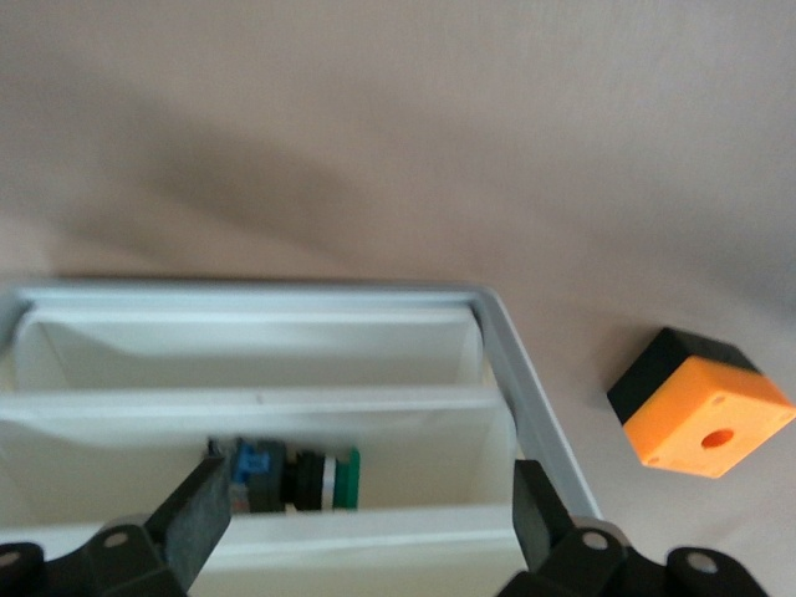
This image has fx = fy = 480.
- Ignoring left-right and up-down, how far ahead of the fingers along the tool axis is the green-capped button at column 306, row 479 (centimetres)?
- around 7 centimetres
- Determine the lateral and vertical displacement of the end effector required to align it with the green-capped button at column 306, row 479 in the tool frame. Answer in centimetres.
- left by 4 centimetres; down by 3 centimetres
